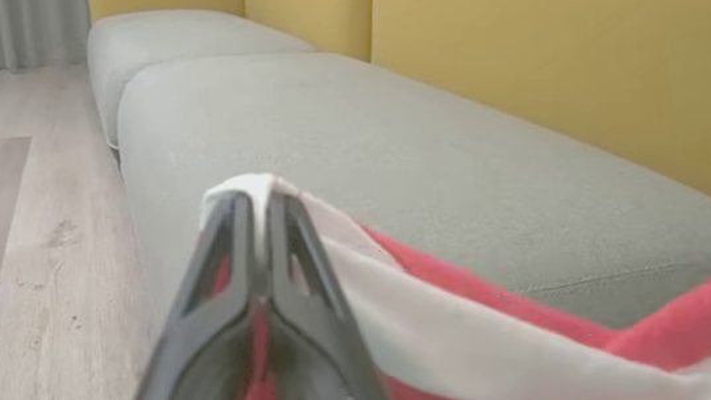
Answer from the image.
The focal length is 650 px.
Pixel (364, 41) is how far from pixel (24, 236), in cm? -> They're about 93.3 cm apart.
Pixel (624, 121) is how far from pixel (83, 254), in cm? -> They're about 99.7 cm apart.
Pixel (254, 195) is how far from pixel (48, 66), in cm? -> They're about 357.5 cm apart.
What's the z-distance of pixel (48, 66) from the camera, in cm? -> About 320.9 cm.
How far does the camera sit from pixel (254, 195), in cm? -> It's about 10.3 cm away.
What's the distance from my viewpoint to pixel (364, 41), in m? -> The depth is 1.619 m.
